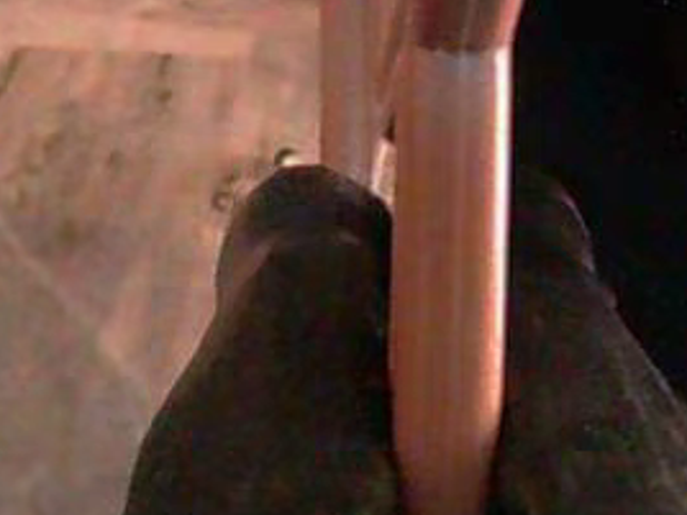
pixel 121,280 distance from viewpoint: 104 cm.
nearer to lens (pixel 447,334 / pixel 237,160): Pixel 447,334.
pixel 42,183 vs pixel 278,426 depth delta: 106 cm.
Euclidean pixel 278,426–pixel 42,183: 111 cm.
